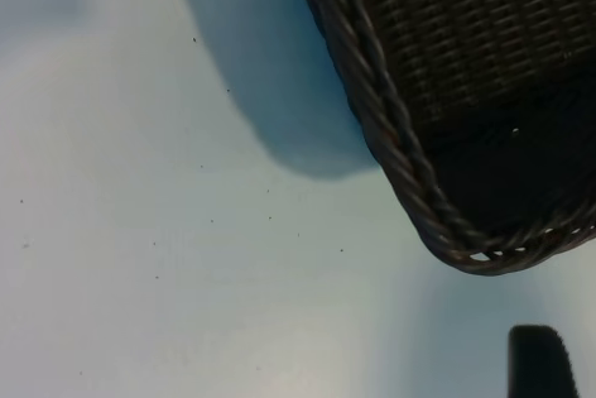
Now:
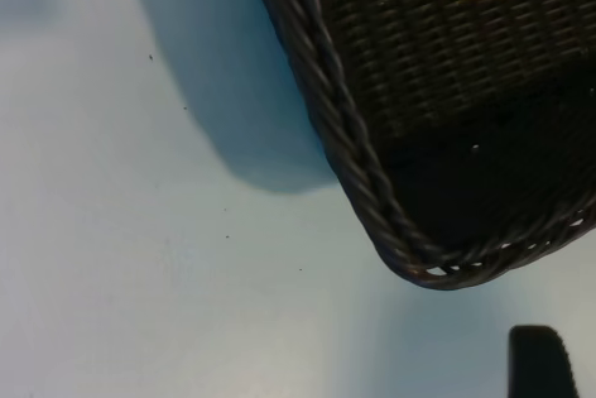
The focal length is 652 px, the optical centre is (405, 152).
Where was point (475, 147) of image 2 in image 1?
[515, 130]
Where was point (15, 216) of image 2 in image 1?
[67, 203]
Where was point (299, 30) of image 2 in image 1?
[341, 17]
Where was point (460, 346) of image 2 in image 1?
[499, 329]
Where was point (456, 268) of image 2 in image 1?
[499, 253]
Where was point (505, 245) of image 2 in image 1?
[549, 230]
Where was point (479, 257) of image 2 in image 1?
[522, 242]
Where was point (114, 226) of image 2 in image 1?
[161, 212]
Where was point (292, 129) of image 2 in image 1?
[331, 115]
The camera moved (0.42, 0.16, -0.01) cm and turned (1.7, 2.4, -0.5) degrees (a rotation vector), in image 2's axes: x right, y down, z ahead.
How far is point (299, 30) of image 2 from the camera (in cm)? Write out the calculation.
Same point in image 1: (341, 17)
Lens distortion: small
Corrected for the turn = (341, 17) rotated by (-1.7, -2.4, 0.5) degrees = (315, 36)
Disparity in x = 315 - 299 = 16 px
Pixels from centre = 315 - 405 = -90 px
Depth = (focal length * move right - pixels from centre * move ahead) / disparity = (652 * 0.42 - (-90) * (-0.01)) / 16 = (273.84 - 0.9) / 16 = 272.94 / 16 = 17.1 cm
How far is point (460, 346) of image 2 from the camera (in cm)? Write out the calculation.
Same point in image 1: (499, 329)
Lens distortion: small
Corrected for the turn = (499, 329) rotated by (-1.7, -2.4, 0.5) degrees = (470, 350)
Disparity in x = 470 - 460 = 10 px
Pixels from centre = 470 - 405 = 65 px
Depth = (focal length * move right - pixels from centre * move ahead) / disparity = (652 * 0.42 - 65 * (-0.01)) / 10 = (273.84 - (-0.65)) / 10 = 274.49 / 10 = 27.4 cm
